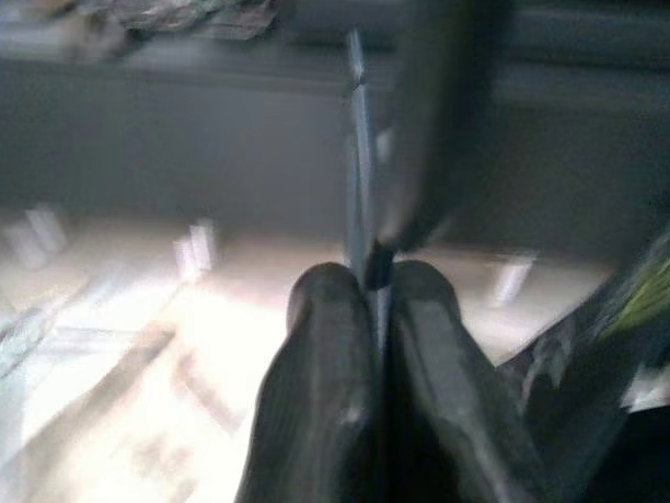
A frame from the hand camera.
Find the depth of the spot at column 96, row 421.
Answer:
approx. 0.759 m
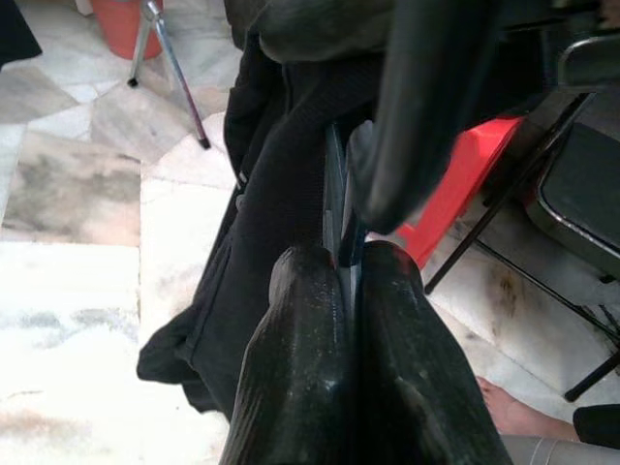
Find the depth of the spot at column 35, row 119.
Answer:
approx. 1.090 m
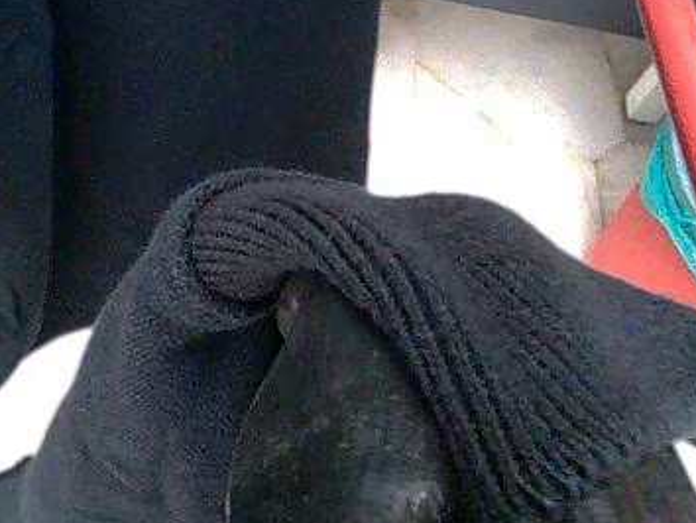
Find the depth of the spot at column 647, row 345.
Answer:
approx. 0.066 m
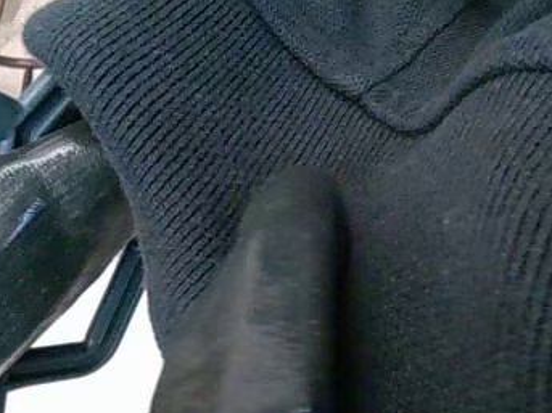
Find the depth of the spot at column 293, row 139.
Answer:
approx. 0.108 m
